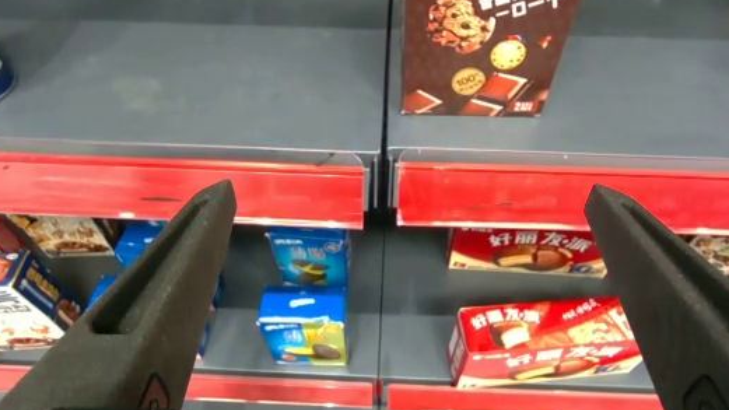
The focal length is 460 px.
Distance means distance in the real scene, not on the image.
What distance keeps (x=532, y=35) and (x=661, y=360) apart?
0.222 meters

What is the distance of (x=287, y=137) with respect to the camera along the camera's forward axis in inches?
11.54

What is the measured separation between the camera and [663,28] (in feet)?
1.226

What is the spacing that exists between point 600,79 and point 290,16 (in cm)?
25.1

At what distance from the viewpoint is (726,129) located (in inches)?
11.69

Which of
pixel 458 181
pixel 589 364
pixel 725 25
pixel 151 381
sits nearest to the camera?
pixel 151 381

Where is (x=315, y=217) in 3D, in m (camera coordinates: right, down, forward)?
(-0.031, 0.008, 0.299)

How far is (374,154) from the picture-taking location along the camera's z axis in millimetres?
286

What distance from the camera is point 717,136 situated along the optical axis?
292 mm

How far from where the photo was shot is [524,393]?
0.576m

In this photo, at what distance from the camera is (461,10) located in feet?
0.825

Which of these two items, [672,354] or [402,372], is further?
[402,372]

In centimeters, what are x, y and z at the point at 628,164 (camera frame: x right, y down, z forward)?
(17.0, -2.6, 28.7)

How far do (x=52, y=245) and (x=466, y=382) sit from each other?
582 mm

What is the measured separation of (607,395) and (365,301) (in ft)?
1.106

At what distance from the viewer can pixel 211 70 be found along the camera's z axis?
0.338 metres

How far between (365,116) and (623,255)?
0.727 ft

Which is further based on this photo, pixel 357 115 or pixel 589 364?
pixel 589 364

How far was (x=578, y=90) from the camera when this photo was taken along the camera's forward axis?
1.064 ft

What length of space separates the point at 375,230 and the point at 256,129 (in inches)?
17.64

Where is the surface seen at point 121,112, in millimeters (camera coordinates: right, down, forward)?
(-160, -61, 308)

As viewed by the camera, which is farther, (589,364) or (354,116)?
(589,364)

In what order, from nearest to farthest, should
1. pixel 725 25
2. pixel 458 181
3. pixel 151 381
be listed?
1. pixel 151 381
2. pixel 458 181
3. pixel 725 25
